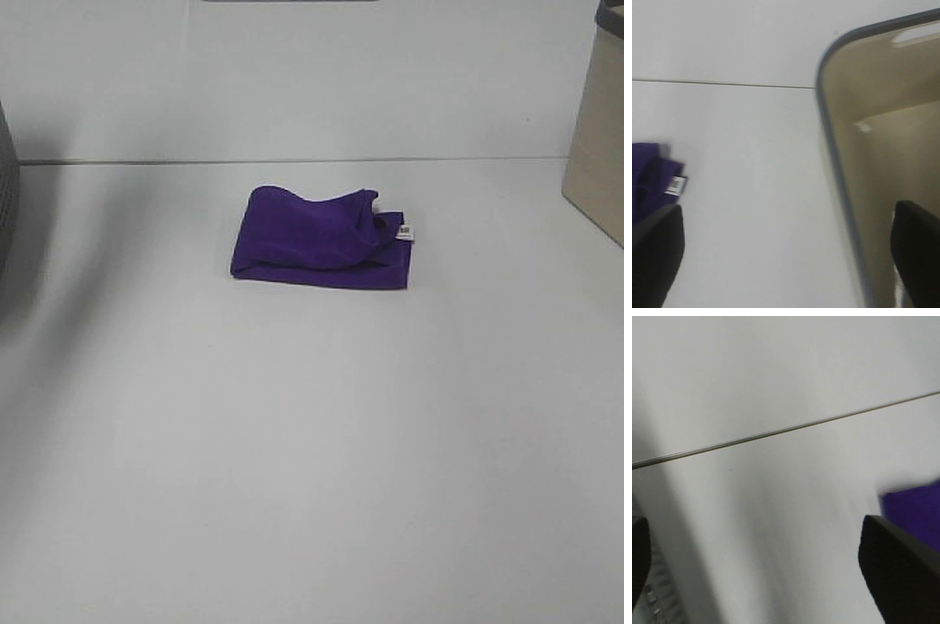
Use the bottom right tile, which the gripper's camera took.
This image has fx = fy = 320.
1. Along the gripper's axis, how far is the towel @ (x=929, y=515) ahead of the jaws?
19.9 centimeters along the approach axis.
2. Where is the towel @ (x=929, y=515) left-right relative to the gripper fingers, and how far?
Looks like 19.3 centimeters right.
